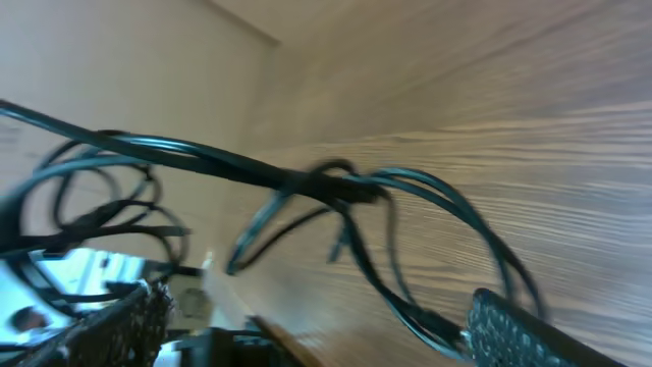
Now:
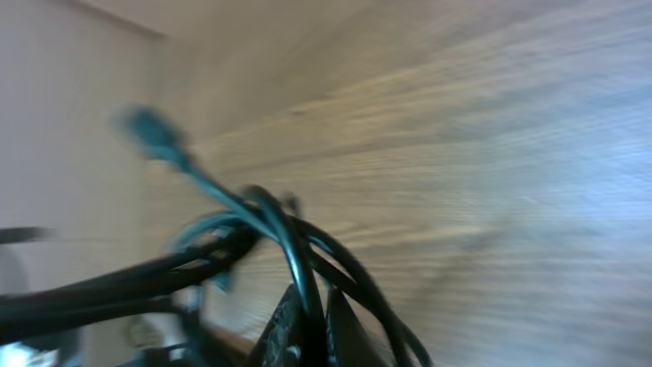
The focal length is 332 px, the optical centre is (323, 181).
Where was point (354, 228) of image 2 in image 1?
[441, 269]
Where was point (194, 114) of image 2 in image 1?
[293, 119]
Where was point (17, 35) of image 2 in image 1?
[165, 28]
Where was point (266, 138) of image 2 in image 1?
[362, 157]
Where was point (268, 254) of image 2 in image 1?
[342, 269]
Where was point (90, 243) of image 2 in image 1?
[177, 215]
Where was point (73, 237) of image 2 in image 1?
[166, 206]
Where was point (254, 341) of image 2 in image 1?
[309, 349]
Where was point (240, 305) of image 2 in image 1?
[303, 310]
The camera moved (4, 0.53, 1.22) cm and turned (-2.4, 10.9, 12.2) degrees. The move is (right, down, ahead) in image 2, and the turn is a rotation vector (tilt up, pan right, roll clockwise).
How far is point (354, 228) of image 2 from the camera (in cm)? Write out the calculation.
In image 1: (441, 269)
Lens distortion: small
Without the rotation = (441, 269) rotated by (2.4, -10.9, -12.2) degrees = (387, 232)
Disparity in x = 387 − 354 = 33 px
Pixels from centre = 387 − 323 = 64 px
Depth = (focal length × move right − pixels from centre × move ahead) / disparity = (332 × 4 − 64 × 1.22) / 33 = (1328 − 78.08) / 33 = 1249.92 / 33 = 37.9 cm
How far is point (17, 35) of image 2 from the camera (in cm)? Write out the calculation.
In image 1: (165, 28)
Lens distortion: small
Without the rotation = (165, 28) rotated by (2.4, -10.9, -12.2) degrees = (38, 39)
Disparity in x = 38 − 17 = 21 px
Pixels from centre = 38 − 323 = -285 px
Depth = (focal length × move right − pixels from centre × move ahead) / disparity = (332 × 4 − (-285) × 1.22) / 21 = (1328 − (-347.7)) / 21 = 1675.7 / 21 = 79.8 cm
